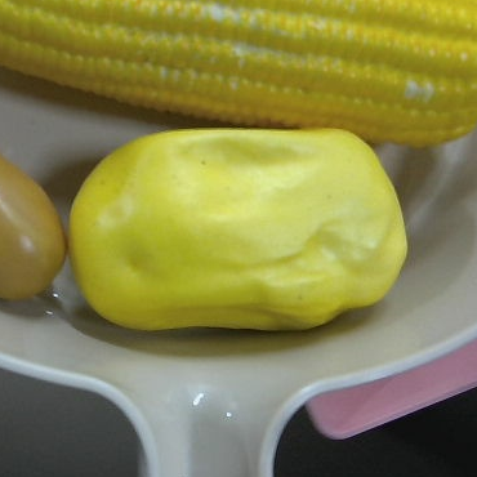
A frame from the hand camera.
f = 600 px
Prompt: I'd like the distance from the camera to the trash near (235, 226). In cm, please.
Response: Roughly 15.2 centimeters.

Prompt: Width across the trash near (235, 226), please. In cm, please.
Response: Roughly 5.3 centimeters.

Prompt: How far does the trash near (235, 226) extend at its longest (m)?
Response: Roughly 0.093 meters.

